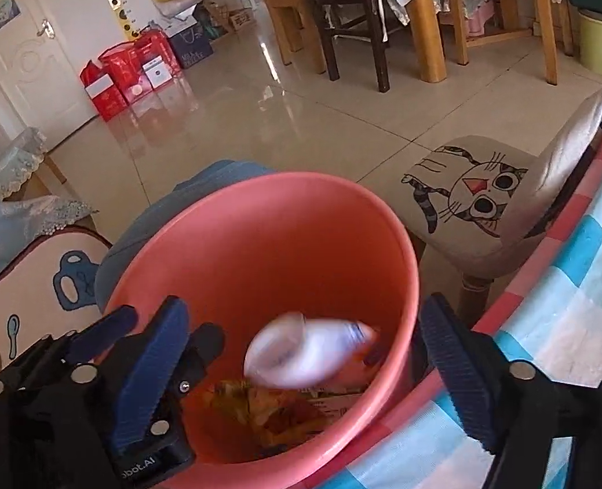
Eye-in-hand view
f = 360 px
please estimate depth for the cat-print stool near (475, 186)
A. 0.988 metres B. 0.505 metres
B
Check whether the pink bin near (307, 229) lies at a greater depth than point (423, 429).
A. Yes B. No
A
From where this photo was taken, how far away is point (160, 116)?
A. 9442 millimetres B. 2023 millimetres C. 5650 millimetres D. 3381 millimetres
B
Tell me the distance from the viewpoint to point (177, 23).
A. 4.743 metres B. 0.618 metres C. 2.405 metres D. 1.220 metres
C
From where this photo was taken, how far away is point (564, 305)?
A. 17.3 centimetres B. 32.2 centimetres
A
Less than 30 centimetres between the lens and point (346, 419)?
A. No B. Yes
B
